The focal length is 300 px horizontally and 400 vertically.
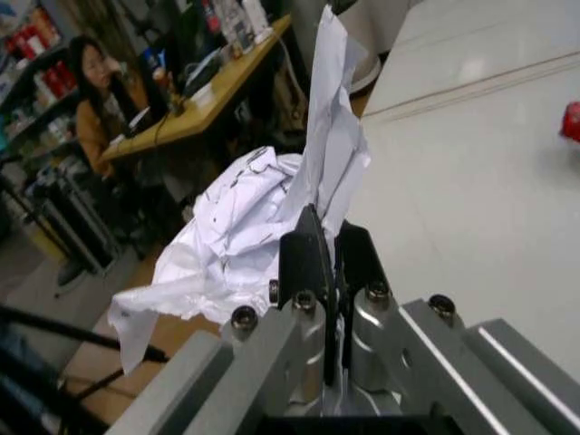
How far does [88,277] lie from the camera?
252.6 cm

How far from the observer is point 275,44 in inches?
57.41

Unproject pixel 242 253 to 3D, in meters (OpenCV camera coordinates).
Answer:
(-0.026, 0.016, 0.172)

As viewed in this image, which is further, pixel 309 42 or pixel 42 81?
pixel 309 42

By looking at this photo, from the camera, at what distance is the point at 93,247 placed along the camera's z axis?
94.89 inches

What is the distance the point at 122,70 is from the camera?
1.753 metres

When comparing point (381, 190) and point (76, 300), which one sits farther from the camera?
point (76, 300)

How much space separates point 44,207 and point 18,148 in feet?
1.877

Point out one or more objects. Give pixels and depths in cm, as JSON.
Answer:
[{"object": "crumpled white tissue", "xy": [249, 231], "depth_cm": 17.4}]

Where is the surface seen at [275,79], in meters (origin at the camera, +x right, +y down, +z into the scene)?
(-0.084, -0.751, 2.138)

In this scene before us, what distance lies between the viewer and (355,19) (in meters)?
2.053

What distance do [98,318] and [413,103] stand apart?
2410 mm

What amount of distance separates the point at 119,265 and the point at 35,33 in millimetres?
1439

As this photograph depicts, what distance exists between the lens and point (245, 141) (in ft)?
7.256

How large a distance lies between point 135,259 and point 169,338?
0.966 m

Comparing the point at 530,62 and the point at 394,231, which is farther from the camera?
the point at 530,62

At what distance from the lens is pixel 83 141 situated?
5.573 feet

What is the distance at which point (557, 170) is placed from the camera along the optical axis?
0.290 m
